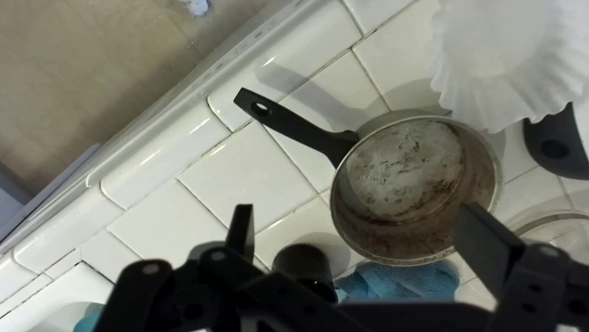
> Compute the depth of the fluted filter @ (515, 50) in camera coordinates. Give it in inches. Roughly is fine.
The fluted filter @ (515, 50) sits about 14 in away.
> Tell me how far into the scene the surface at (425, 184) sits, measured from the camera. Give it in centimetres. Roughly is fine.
About 41 cm from the camera.
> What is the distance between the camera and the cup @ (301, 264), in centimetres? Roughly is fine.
Approximately 41 cm.
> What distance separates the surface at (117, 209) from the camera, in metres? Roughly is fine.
Estimated at 0.41 m.
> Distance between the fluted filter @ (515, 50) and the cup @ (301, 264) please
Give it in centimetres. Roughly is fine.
29 cm or so.
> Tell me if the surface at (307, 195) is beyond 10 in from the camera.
Yes
